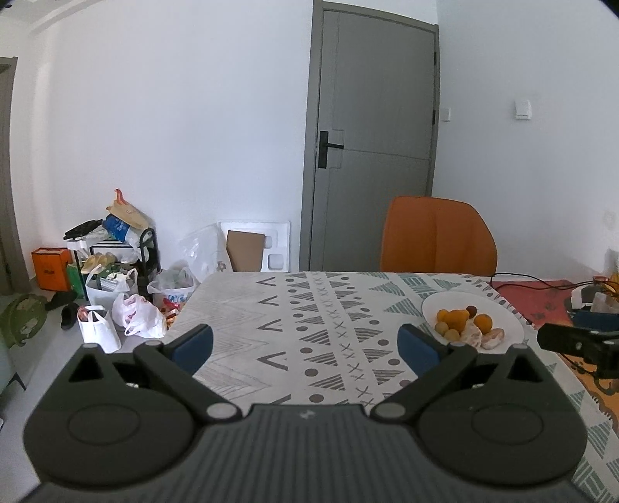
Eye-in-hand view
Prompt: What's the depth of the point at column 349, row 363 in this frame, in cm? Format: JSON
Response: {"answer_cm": 40.2}

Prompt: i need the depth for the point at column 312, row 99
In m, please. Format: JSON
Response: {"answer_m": 1.603}

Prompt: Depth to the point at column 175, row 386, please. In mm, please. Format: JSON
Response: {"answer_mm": 66}

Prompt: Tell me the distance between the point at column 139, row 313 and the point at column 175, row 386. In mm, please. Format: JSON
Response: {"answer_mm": 1615}

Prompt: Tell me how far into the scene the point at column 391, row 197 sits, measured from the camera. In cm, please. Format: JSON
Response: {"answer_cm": 187.8}

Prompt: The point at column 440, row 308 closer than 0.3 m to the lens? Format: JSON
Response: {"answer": false}

